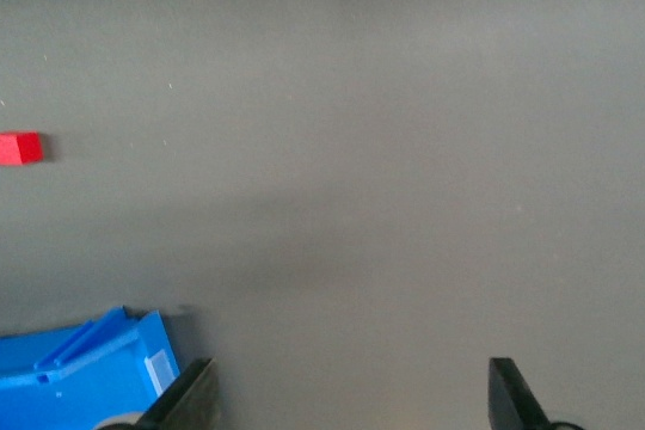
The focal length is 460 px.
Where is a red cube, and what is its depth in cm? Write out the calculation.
Pixel: (16, 148)
Edges: (17, 131), (17, 165)
Size in pixels = 165 - 131 = 34 px
Actual size ~ 4.0 cm
Distance = focal length * actual size / size in pixels = 460 * 4.0 / 34 = 54.1 cm
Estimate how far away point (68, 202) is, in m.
0.601
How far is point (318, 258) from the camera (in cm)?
62.1
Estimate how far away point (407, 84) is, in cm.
54.8
